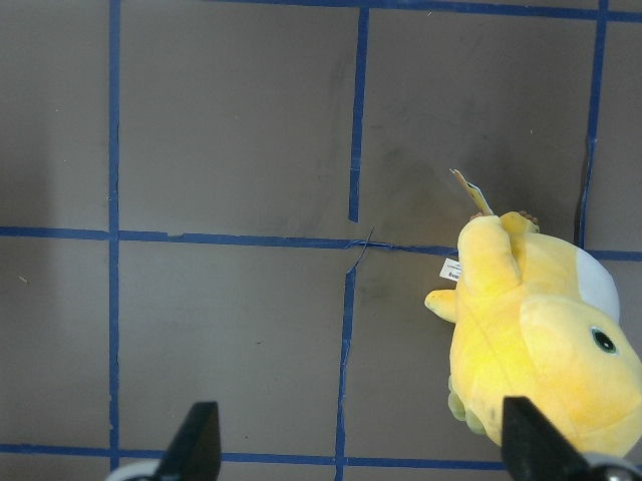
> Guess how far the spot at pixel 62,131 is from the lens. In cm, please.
46.5 cm
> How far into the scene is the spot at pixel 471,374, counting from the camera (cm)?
32.1 cm
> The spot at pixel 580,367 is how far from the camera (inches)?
11.0 in
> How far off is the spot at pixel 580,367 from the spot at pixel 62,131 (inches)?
19.4 in
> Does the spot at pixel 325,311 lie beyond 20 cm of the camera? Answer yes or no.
yes
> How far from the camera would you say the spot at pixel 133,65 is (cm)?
46.0 cm
